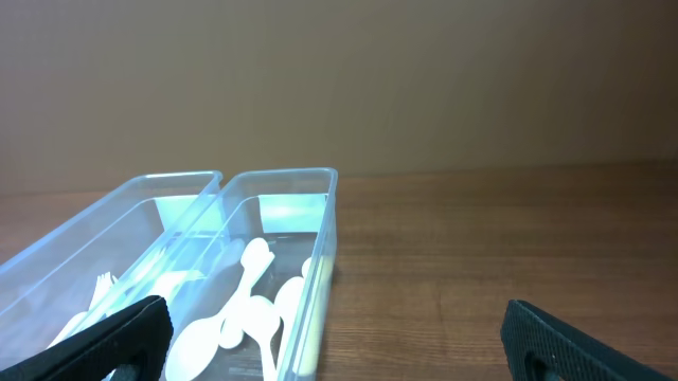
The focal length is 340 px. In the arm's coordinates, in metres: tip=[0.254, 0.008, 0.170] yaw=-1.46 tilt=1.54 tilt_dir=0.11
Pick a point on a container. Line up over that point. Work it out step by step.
Container: pixel (128, 228)
Spot straight below the gripper: below the image
Error right in the image ≈ -0.276 m
Error up in the image ≈ 0.294 m
Image right, in the arm's axes = (cos(yaw), sin(yaw)) = (cos(-1.46), sin(-1.46)) = (0.111, -0.994)
Image up, in the arm's axes = (-sin(yaw), cos(yaw)) = (0.994, 0.111)
Move = error right × image right + error up × image up = -0.276 × (0.111, -0.994) + 0.294 × (0.994, 0.111) = (0.262, 0.307) m
Target = tip + move = (0.254, 0.008) + (0.262, 0.307) = (0.516, 0.315) m
Length of the move = √(0.262² + 0.307²) = 0.404 m
Lined up already (within 0.02 m)? 0.404 ≥ 0.02, so no
